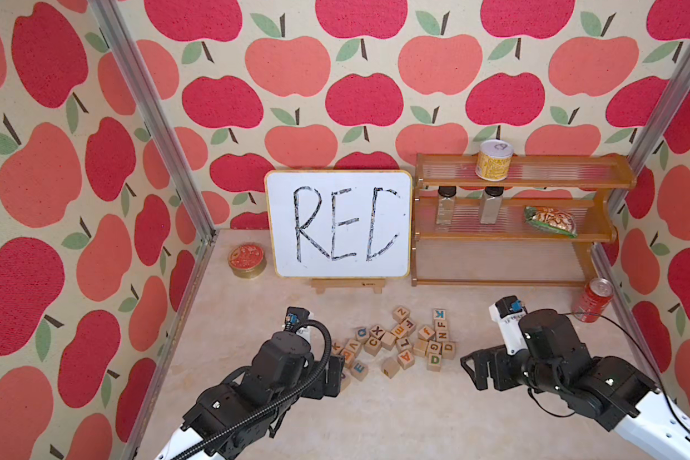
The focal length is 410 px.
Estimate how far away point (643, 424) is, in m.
0.474
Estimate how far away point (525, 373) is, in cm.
62.6
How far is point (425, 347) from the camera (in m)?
0.948
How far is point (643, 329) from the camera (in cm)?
106.3
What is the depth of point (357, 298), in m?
1.071
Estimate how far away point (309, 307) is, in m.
1.042
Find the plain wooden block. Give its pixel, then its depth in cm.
(391, 366), 94.4 cm
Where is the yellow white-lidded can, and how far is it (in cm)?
(491, 167), 90.3 cm
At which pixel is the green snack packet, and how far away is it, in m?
(561, 222), 0.961 m
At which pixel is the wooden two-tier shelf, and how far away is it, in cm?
(545, 223), 97.2 cm
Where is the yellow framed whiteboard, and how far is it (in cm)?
(327, 223), 99.3 cm
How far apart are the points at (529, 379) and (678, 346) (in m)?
0.544
